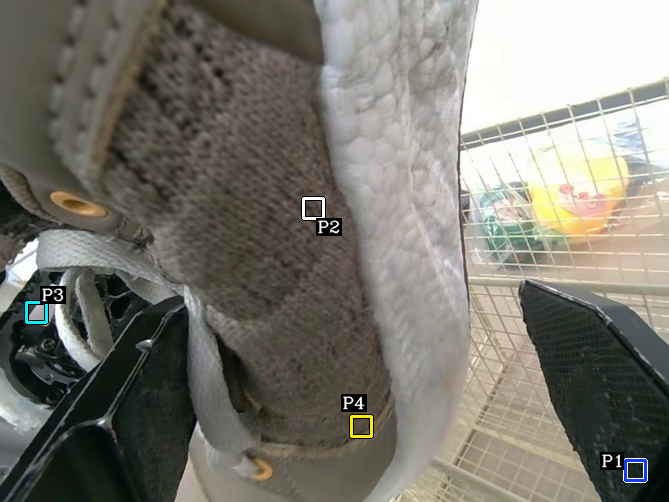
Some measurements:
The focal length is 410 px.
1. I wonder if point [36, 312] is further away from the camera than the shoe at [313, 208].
yep
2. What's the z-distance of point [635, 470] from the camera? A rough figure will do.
approximately 7 centimetres
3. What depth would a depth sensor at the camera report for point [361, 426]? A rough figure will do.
approximately 9 centimetres
